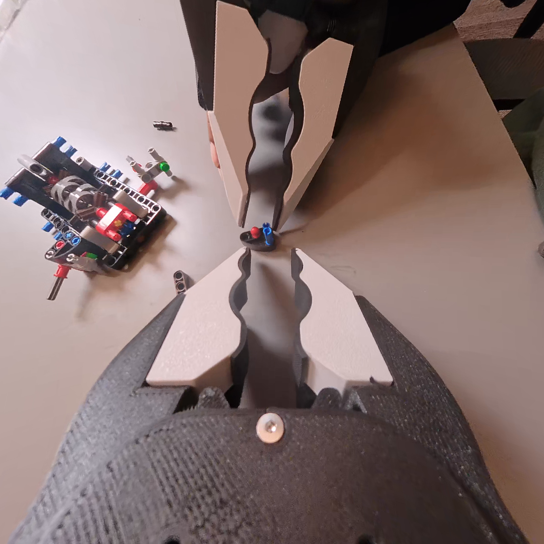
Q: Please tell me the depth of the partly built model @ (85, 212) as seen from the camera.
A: ~150 millimetres
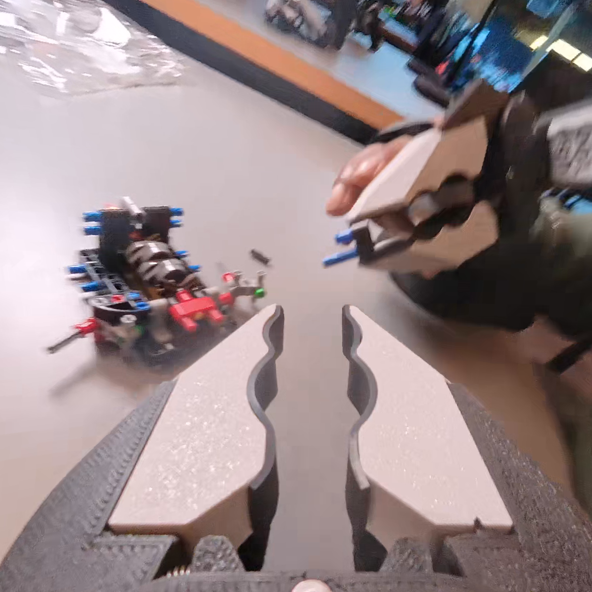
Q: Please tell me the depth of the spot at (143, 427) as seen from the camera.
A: ~81 millimetres
